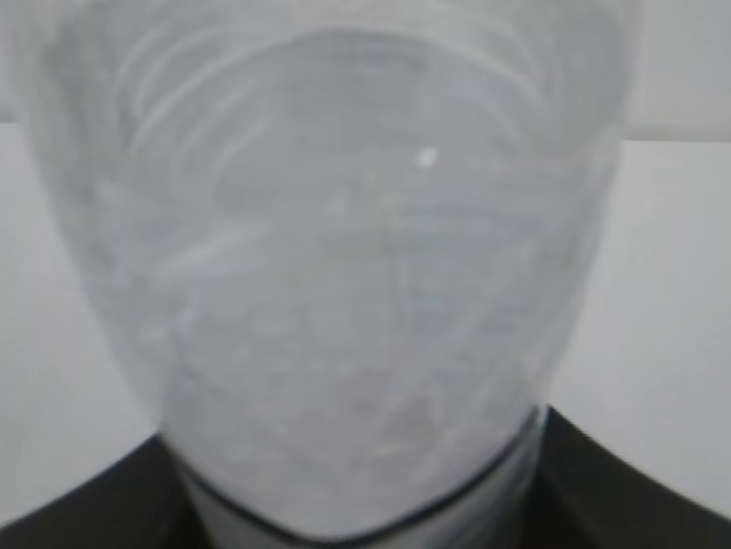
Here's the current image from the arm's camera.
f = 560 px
Which of the spot at pixel [14, 479] and the spot at pixel [708, 278] is the camera farther from? Reply in plain English.

For the spot at pixel [14, 479] versus the spot at pixel [708, 278], the deeper object is the spot at pixel [708, 278].

Tell me how much more distant the spot at pixel [650, 120] is than the spot at pixel [685, 278]. Give it in m. Reply in plain English.

The front-to-back separation from the spot at pixel [685, 278] back to the spot at pixel [650, 120] is 0.113 m.

If you measured straight from the spot at pixel [685, 278] to the spot at pixel [704, 54] with a ruler, what would you get, in m? Reply in plain English.

The spot at pixel [704, 54] lies at a distance from the spot at pixel [685, 278] of about 0.176 m.

Is the spot at pixel [704, 54] or the spot at pixel [13, 247] the nearer one? Reply in plain English.

In this photo, of the spot at pixel [704, 54] and the spot at pixel [13, 247], the one closer to the camera is the spot at pixel [13, 247].

Please compute the straight-line distance between the spot at pixel [13, 247] and the spot at pixel [708, 278]. Give it in m. Reply in plain English.

Between the spot at pixel [13, 247] and the spot at pixel [708, 278], the distance is 0.391 m.

Could you work out the distance between the spot at pixel [650, 120] and the spot at pixel [635, 326], in m? Reply in plain English.

Measured in 3D, the distance from the spot at pixel [650, 120] to the spot at pixel [635, 326] is 0.208 m.

What distance separates the spot at pixel [635, 326] from the camera, in m? Reply in plain English.

The spot at pixel [635, 326] appears at a camera distance of 0.276 m.

